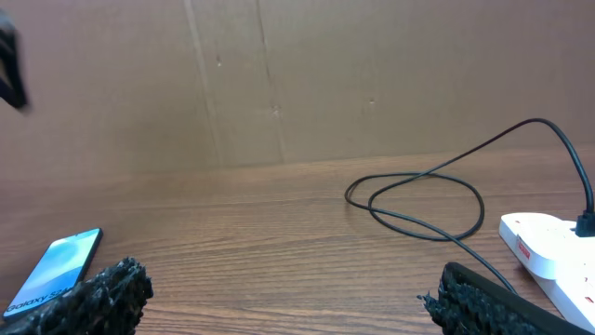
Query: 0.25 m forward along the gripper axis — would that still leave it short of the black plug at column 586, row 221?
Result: no
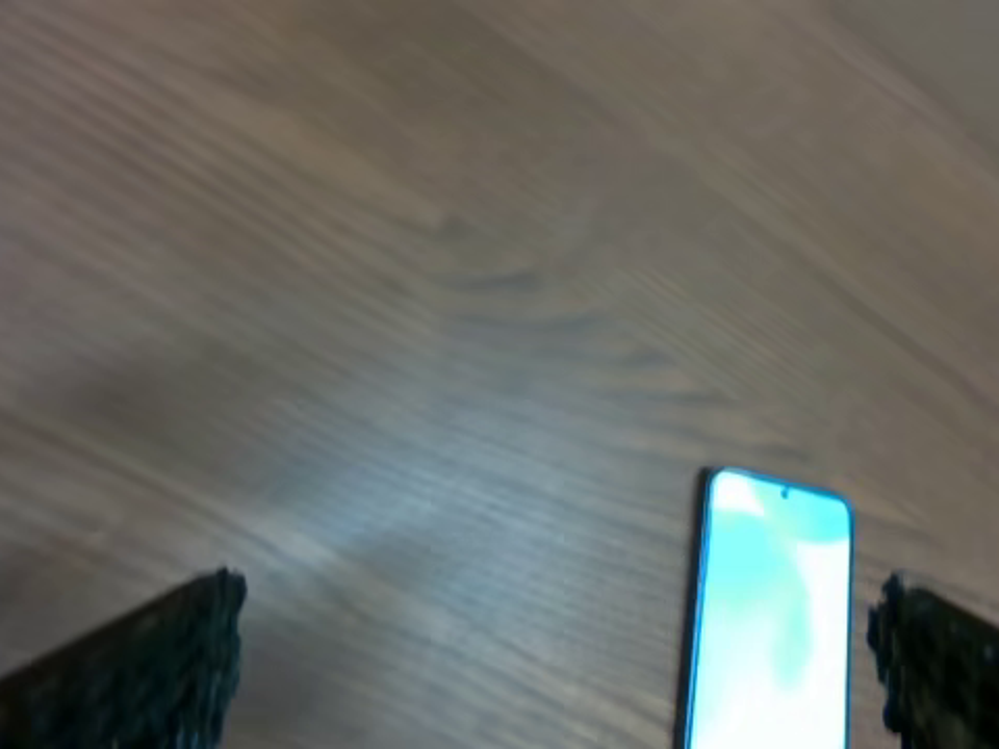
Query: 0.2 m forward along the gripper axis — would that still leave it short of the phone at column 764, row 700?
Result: no
